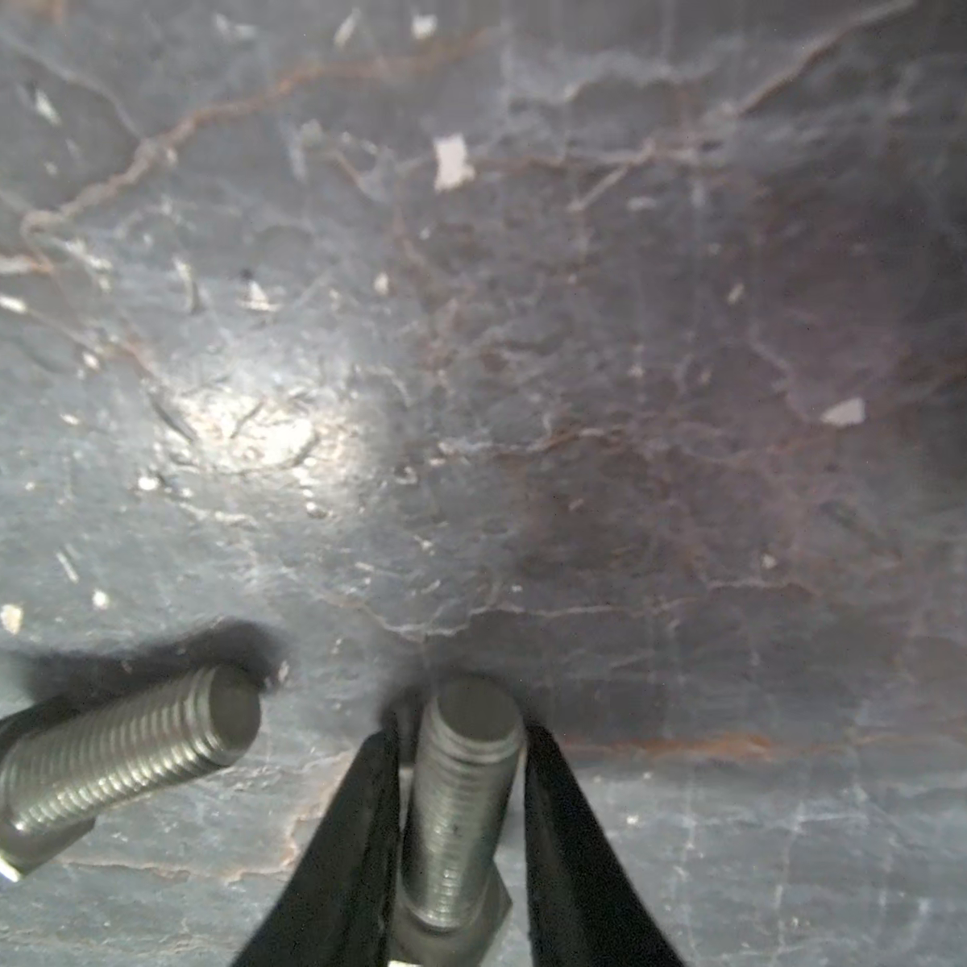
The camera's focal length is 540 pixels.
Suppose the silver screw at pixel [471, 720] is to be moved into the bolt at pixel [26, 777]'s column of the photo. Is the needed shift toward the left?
yes
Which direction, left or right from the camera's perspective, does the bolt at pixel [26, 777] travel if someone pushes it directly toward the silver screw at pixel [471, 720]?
right
